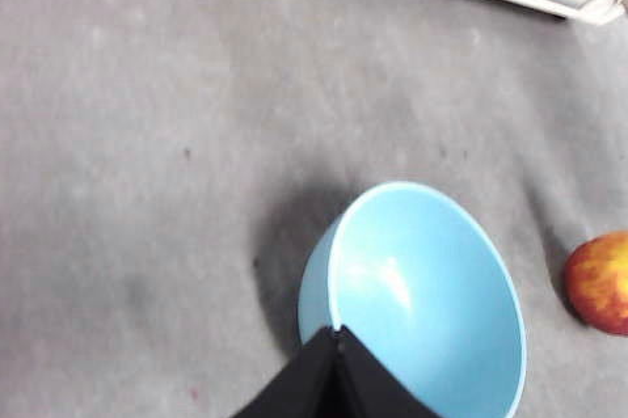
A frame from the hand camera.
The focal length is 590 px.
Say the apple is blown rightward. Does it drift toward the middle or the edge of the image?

The edge

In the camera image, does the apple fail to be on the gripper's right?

No

